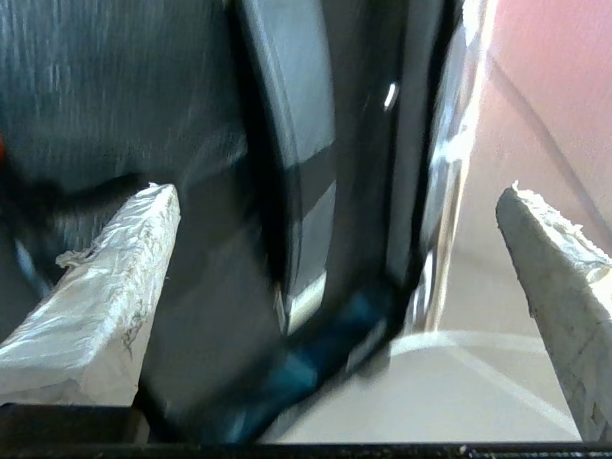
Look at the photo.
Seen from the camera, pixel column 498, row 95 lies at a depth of 44 cm.
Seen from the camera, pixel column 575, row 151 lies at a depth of 42 cm.
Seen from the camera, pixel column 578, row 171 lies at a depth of 42 cm.
